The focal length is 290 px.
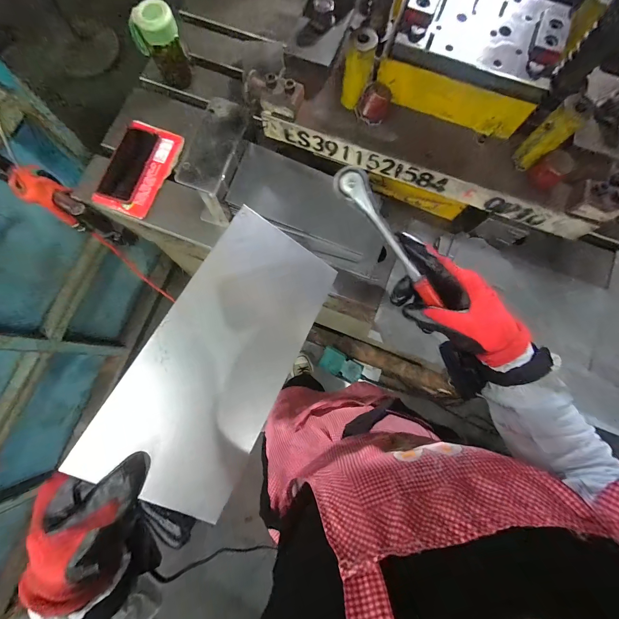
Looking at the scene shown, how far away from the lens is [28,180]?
548 mm

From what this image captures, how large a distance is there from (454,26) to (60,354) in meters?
1.37

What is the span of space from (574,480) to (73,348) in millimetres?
1371

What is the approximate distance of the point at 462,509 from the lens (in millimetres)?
198

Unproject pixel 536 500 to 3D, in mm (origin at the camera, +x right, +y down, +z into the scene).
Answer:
(156, 131, 200)

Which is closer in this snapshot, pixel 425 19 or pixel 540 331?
pixel 425 19

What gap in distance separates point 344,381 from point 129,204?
102.4 cm

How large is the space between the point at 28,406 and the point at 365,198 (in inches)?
51.10

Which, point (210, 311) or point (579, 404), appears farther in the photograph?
point (579, 404)

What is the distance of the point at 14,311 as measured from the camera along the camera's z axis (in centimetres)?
86.9

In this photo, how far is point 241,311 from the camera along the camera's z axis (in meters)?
0.27

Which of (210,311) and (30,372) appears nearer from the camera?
(210,311)

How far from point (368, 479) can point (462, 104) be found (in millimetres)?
550

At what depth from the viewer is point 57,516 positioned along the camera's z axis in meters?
0.20

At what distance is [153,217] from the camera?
1.984 ft

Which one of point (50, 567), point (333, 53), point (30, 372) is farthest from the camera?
point (30, 372)

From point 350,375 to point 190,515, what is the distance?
3.529 ft

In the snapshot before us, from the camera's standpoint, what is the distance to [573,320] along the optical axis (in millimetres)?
562

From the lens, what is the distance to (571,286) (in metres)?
0.57

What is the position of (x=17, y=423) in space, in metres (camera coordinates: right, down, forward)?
(-0.965, 0.376, 0.965)

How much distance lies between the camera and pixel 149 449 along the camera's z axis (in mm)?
227

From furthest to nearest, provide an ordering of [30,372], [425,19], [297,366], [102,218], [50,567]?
[297,366], [30,372], [102,218], [425,19], [50,567]

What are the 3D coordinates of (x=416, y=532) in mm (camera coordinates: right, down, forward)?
(69, 144, 188)
